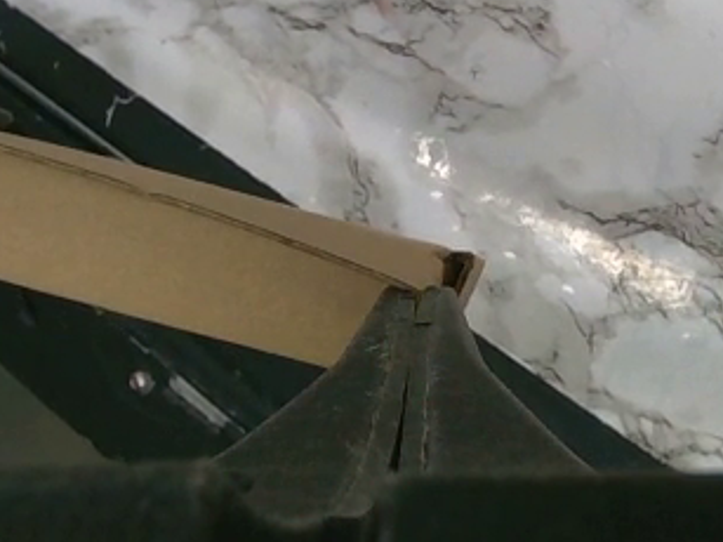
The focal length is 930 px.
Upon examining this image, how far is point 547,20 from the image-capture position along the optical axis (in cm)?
32.2

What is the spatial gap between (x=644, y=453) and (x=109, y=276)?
220mm

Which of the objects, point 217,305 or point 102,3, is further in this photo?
point 102,3

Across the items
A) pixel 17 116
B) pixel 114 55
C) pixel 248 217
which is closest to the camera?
pixel 248 217

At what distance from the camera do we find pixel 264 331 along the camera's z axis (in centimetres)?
16.7

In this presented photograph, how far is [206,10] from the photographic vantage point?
405 mm

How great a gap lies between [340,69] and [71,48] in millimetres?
155

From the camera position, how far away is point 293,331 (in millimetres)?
165

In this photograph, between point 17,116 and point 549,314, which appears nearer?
point 549,314

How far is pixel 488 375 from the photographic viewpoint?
10.4 cm

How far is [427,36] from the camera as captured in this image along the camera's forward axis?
34.9cm

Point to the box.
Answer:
(52, 236)

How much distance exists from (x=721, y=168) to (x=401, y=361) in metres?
0.224

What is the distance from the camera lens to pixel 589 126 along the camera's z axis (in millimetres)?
319

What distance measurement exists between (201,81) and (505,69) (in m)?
0.145

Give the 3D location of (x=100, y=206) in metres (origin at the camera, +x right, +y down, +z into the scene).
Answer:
(-0.046, -0.012, 0.170)

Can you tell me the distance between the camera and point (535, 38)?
326mm

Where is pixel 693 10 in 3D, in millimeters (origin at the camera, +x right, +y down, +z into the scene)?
(111, -87, 295)
